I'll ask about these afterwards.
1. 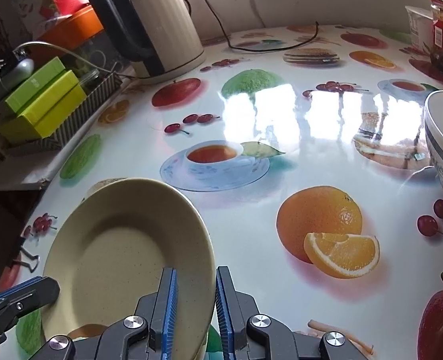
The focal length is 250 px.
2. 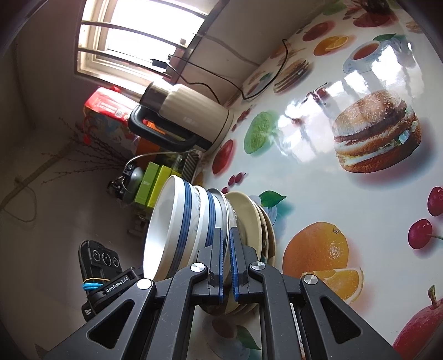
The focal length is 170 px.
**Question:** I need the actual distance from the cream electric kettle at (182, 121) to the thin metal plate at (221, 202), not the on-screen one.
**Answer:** 11.8 inches

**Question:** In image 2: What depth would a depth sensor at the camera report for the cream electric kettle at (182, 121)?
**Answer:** 15.0 inches

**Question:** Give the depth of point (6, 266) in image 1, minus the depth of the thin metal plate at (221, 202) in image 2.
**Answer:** 2.8 inches

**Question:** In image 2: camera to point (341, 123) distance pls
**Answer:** 5.2 inches

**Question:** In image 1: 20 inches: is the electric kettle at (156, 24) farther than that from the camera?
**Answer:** No

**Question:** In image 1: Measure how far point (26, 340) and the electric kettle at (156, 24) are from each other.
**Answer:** 18.8 inches

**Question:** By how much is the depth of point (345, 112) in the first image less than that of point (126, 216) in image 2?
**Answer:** 30.0 inches

